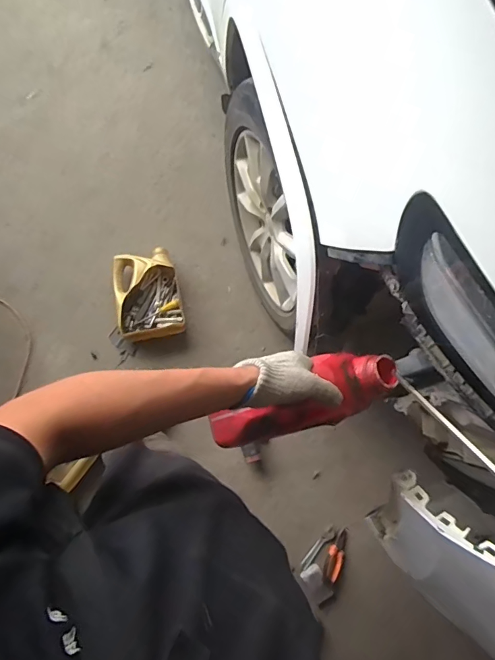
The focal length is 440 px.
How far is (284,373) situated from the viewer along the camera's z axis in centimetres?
51.3

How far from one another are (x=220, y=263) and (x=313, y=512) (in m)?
0.860

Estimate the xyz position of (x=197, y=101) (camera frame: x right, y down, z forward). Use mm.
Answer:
(-192, -871, 1669)

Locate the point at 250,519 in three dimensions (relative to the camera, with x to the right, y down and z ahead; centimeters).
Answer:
(0.3, 20.3, 47.0)

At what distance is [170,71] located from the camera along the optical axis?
1.721 meters

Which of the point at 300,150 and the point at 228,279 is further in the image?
the point at 228,279

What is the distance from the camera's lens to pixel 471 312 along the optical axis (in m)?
0.575

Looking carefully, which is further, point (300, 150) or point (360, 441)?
point (360, 441)

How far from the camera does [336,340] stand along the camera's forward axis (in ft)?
3.358

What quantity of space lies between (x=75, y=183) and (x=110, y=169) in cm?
13.9

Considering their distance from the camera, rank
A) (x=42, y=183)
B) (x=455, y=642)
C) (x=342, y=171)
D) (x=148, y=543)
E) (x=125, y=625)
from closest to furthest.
(x=125, y=625)
(x=148, y=543)
(x=342, y=171)
(x=455, y=642)
(x=42, y=183)

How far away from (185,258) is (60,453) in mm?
1223

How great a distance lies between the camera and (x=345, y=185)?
0.699 m

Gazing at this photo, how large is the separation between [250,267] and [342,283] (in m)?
0.674

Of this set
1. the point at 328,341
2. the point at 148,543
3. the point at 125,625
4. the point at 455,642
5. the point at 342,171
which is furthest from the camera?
the point at 455,642

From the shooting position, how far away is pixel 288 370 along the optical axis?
20.33 inches

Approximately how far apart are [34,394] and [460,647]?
1337 millimetres

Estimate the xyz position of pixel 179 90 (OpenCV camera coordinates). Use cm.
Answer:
(-26.2, -92.6, 169.0)

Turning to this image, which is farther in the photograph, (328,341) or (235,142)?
(235,142)

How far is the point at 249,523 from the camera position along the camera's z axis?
45.9 centimetres

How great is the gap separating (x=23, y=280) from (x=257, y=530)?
52.96 inches

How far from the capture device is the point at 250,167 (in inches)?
46.25

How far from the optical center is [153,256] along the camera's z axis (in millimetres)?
1440
